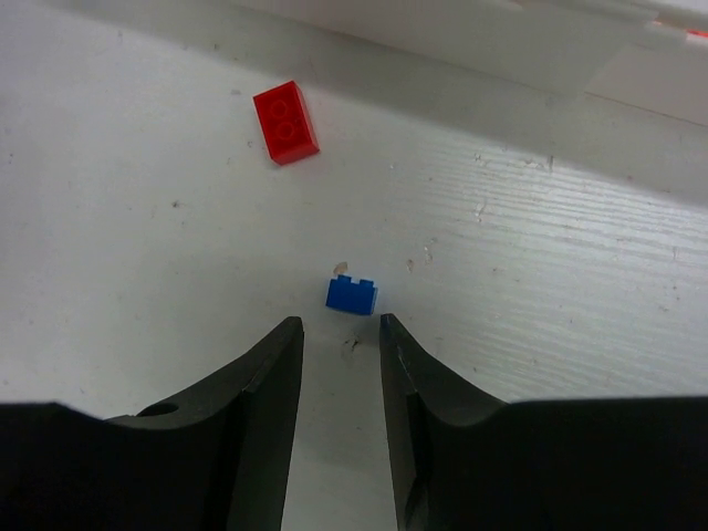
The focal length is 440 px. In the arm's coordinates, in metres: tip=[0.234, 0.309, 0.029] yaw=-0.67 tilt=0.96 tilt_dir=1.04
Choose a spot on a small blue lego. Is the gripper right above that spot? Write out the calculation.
Small blue lego: at (350, 298)
Spot straight below the gripper: (345, 324)
Gap right in the picture ≈ 0.003 m
Gap up in the picture ≈ 0.009 m
Picture right, in the arm's axes = (cos(yaw), sin(yaw)) = (cos(-0.67), sin(-0.67)) = (0.784, -0.621)
Picture up, in the arm's axes = (-sin(yaw), cos(yaw)) = (0.621, 0.784)
Move = gap right × picture right + gap up × picture up = 0.003 × (0.784, -0.621) + 0.009 × (0.621, 0.784) = (0.008, 0.005) m
Target = tip + move = (0.234, 0.309) + (0.008, 0.005) = (0.242, 0.314) m
Distance to move = √(0.008² + 0.005²) = 0.009 m
Lined up (within 0.02 m)? 0.009 < 0.02, so yes
